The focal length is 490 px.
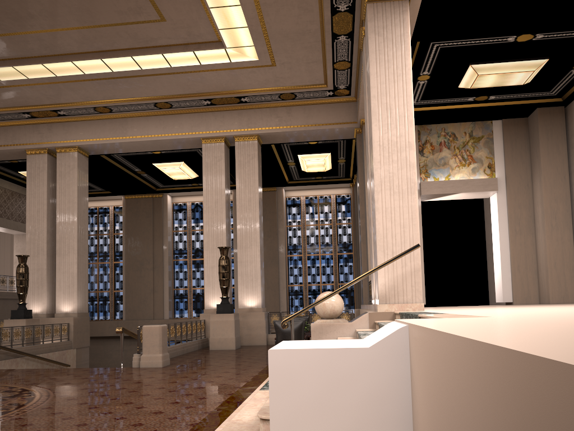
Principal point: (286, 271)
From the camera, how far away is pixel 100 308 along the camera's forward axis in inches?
904

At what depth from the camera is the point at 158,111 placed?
15249 mm

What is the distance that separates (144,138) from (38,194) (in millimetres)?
3898

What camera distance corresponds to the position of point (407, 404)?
318 cm

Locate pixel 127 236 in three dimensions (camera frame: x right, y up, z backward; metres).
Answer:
(-7.22, 1.61, -22.35)

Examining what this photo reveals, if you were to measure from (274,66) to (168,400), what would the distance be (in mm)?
9744

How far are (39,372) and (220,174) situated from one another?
812 centimetres

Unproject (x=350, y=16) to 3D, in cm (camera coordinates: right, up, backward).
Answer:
(135, 545, -1054)

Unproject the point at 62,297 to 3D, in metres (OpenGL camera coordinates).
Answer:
(-7.01, -0.78, -15.42)

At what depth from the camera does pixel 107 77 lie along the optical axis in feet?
43.2

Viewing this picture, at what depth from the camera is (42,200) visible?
618 inches

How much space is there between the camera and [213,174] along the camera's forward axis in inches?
597

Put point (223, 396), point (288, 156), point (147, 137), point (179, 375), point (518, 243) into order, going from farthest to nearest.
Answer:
1. point (288, 156)
2. point (147, 137)
3. point (518, 243)
4. point (179, 375)
5. point (223, 396)

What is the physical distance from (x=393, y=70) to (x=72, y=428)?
23.4 ft

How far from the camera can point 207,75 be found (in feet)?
43.3

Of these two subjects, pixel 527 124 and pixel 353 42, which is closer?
pixel 353 42

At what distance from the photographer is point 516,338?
5.40 feet

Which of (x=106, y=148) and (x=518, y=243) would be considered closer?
(x=518, y=243)

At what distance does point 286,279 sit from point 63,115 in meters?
10.7

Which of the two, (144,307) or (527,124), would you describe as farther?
(144,307)

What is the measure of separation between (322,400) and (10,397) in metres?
5.26

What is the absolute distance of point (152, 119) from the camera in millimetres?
15318

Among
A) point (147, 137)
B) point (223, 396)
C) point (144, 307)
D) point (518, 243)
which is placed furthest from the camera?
point (144, 307)
